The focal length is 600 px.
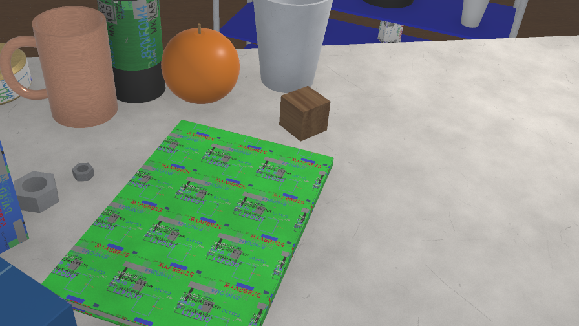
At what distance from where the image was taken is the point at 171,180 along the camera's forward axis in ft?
1.744

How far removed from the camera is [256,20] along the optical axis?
64.1cm

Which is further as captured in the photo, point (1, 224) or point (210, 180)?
point (210, 180)

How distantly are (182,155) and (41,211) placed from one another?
0.131m

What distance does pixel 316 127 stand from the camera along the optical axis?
0.610m

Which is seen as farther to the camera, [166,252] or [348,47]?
[348,47]

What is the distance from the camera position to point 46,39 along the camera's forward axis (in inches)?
21.35

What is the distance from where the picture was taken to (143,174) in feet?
1.754

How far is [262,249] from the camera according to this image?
47.3 centimetres

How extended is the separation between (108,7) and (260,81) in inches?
7.50

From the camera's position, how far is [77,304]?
0.428 meters

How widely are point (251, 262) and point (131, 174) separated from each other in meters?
0.159

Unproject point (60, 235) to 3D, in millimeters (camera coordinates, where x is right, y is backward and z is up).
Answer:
(-186, -486, -58)

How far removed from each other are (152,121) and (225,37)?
11.5 cm

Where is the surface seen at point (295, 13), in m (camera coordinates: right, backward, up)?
(0.006, -0.603, 0.151)

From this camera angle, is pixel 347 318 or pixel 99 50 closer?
pixel 347 318

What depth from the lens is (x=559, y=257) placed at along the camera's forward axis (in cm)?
50.2
